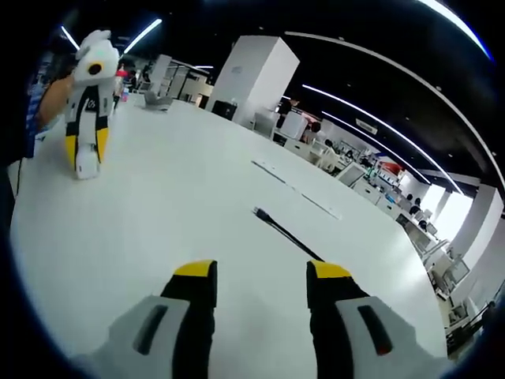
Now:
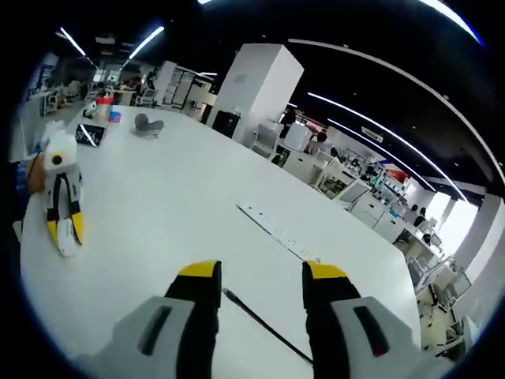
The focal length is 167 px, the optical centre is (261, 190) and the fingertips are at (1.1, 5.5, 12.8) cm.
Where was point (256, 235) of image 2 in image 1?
[272, 181]
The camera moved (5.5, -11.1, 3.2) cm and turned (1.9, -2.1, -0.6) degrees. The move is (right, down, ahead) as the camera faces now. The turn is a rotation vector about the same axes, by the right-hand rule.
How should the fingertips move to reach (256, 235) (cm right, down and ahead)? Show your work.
Same point in image 1: (272, 181)
Lens distortion: small
With the camera's turn undone = (272, 181) rotated by (-1.9, 2.1, 0.6) degrees = (278, 187)
Disparity in y = 187 − 235 = -48 px
Pixels from centre = 187 − 190 = -3 px
Depth = (focal length × move down − pixels from centre × move ahead) / disparity = (167 × (-11.1) − (-3) × 3.2) / (-48) = (-1853.7 − (-9.6)) / (-48) = -1844.1 / (-48) = 38.4 cm
Right of the camera ≈ -1.3 cm
Down from the camera ≈ 10.6 cm
From the fingertips = (right, down, depth) − fingertips = (-1.3, 10.6, 38.4) − (1.1, 5.5, 12.8) = (-2.4, 5.1, 25.6) cm
Would closing now pinch that exact spot? no
